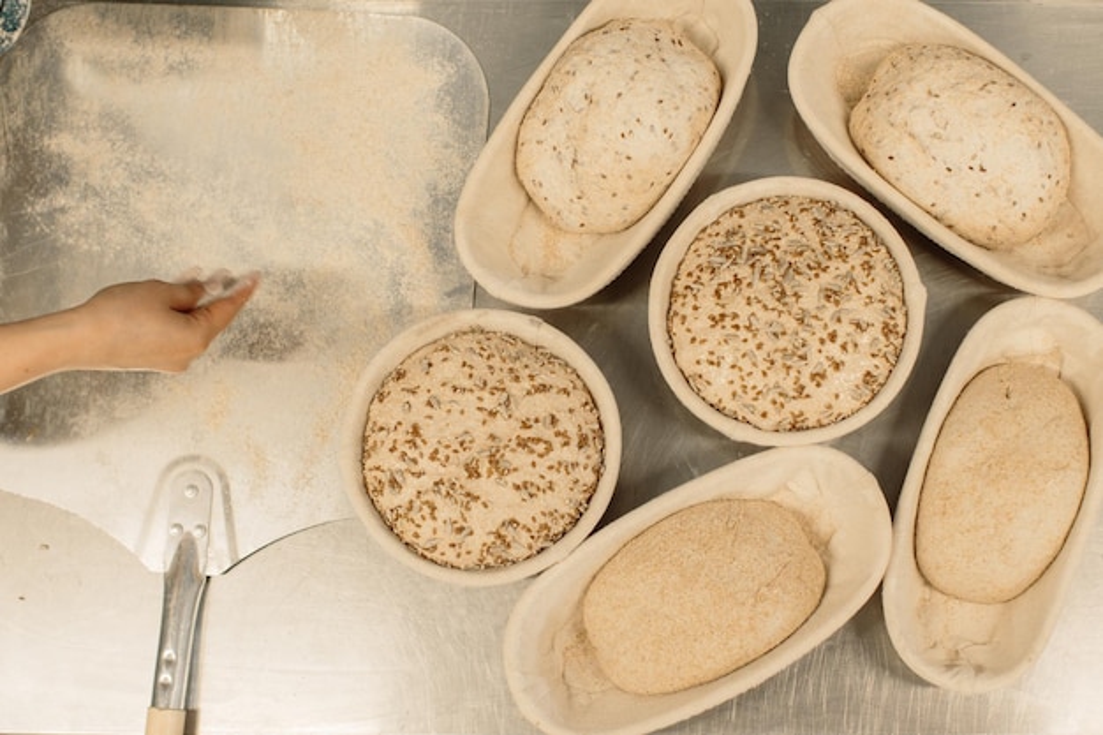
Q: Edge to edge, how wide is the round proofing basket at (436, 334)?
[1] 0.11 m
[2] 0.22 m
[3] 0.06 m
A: 2
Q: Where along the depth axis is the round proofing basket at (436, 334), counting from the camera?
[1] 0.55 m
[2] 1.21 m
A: 2
